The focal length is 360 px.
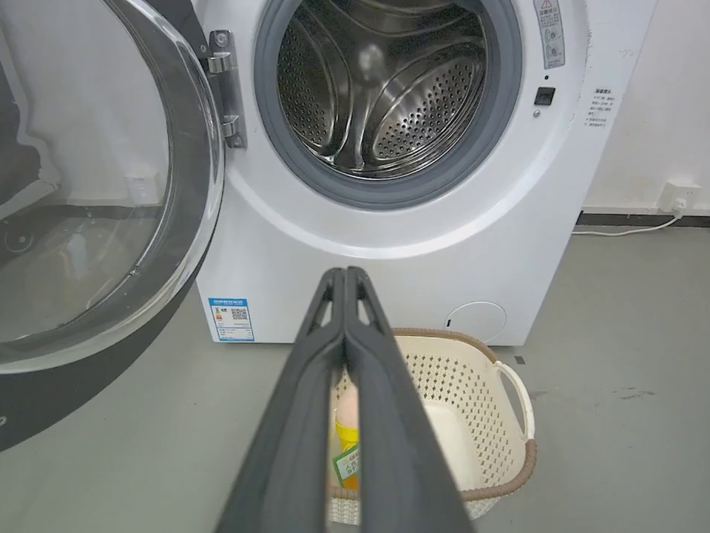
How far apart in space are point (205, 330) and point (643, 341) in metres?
0.930

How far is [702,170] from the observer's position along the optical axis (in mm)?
1045

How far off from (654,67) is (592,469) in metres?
0.982

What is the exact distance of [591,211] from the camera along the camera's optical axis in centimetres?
112.1

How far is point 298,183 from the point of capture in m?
0.525

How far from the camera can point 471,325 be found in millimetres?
668

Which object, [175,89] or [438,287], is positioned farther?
[438,287]

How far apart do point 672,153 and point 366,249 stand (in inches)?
41.68

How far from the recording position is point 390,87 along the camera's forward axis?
783mm

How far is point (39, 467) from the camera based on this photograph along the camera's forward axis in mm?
530

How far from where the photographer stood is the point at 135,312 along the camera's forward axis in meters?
0.296

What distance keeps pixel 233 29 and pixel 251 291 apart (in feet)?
1.260

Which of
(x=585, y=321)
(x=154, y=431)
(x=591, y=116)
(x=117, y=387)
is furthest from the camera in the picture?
(x=585, y=321)

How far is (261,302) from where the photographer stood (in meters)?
0.633

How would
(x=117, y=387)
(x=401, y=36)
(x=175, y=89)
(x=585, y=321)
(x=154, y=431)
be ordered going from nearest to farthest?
(x=175, y=89) < (x=154, y=431) < (x=117, y=387) < (x=401, y=36) < (x=585, y=321)

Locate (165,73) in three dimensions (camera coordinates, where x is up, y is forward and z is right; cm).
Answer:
(15.7, 28.4, -15.5)

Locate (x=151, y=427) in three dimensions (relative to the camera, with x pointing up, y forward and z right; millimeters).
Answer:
(-264, 586, -333)

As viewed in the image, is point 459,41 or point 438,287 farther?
point 459,41

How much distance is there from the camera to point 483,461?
52.2 cm

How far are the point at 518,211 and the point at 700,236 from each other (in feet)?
3.415

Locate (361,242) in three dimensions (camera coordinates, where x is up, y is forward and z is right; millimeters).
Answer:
(38, 579, 9)

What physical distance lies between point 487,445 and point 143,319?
18.74 inches
